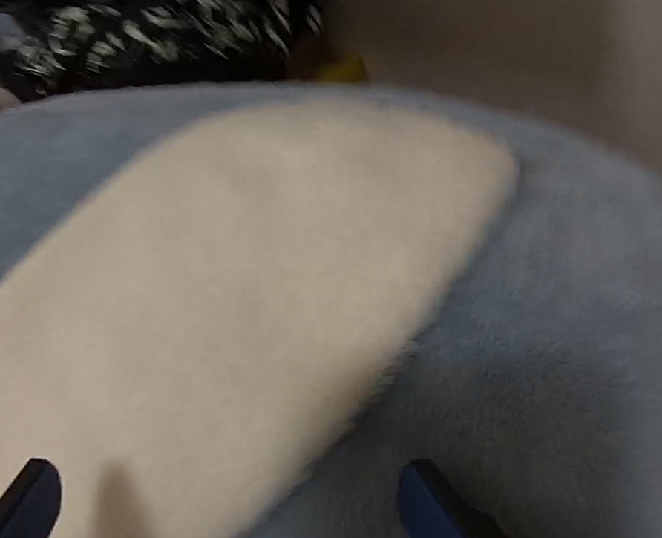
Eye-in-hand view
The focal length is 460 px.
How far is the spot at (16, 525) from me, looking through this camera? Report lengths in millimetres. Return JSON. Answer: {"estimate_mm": 67}
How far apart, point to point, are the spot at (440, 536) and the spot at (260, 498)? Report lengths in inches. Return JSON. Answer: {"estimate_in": 2.1}
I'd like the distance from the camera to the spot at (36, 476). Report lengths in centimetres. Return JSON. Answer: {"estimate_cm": 8.1}
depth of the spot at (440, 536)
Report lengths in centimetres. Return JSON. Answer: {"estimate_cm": 8.3}
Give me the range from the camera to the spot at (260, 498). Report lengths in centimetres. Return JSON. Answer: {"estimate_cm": 11.4}
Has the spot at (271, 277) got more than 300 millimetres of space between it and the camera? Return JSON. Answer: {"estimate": false}
